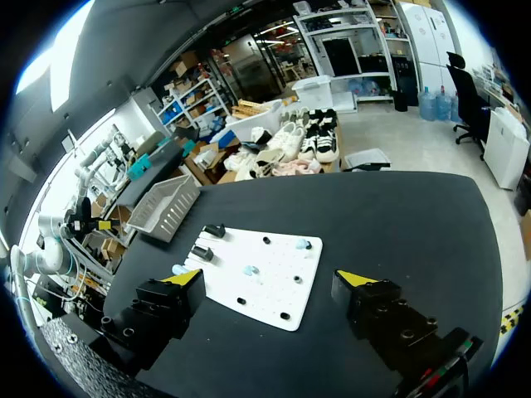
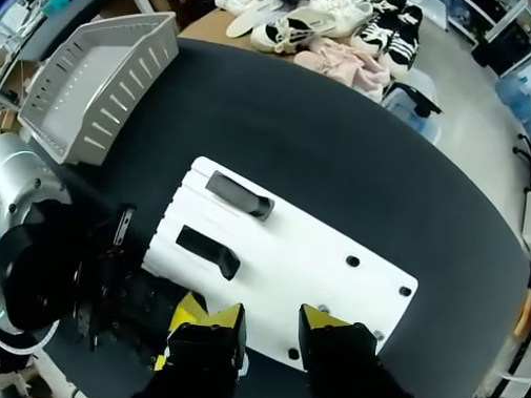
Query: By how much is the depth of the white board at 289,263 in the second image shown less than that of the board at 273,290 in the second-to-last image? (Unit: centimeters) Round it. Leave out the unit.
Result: 4
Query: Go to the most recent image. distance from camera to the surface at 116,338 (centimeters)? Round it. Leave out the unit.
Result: 11
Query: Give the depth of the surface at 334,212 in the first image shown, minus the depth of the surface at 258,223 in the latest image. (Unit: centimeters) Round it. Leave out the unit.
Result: 9
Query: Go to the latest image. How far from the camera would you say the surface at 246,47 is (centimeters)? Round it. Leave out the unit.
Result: 55
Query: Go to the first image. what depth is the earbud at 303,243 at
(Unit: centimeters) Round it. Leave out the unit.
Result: 28
